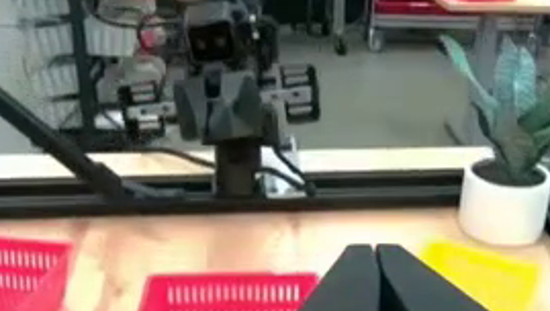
Q1. Which one is less deep in the scene, point column 444, row 70 or point column 131, row 117?
[A] point column 131, row 117
[B] point column 444, row 70
A1. A

Q2. How far from the camera would you say point column 29, row 146 is?
[A] 199.8 cm
[B] 289.8 cm
[C] 137.8 cm
A2. B

Q3. Could you estimate how far point column 174, row 238 is from the camera?
[A] 74.2 cm
[B] 160.9 cm
A3. A

Q4. Work out whether point column 227, row 82 or point column 528, row 62 is the more distant one.
[A] point column 528, row 62
[B] point column 227, row 82
A4. A

Q5. Looking at this photo, what's the depth of point column 52, row 256?
[A] 63.0 cm
[B] 35.2 cm
A5. A

